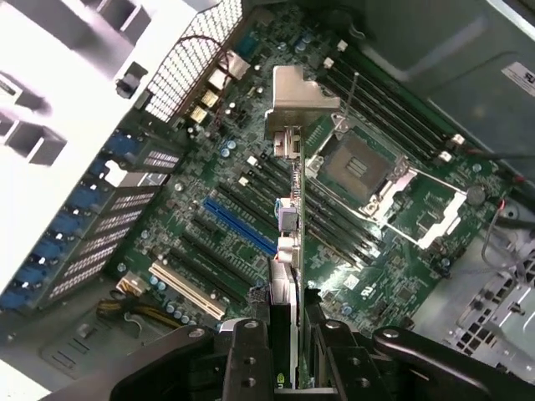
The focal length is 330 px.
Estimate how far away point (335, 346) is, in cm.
9.5
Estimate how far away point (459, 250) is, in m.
0.331
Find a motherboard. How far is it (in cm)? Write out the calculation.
Location: (390, 164)
Endpoints: (176, 121), (426, 297)
Span in pixels = √((426 - 176)² + (297 - 121)²) = 306 px
Real span ≈ 30.1 cm
Distance from the camera = focal length × real span / span in pixels = 330 × 30.1 / 306 = 32.5 cm
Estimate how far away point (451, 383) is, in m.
0.082
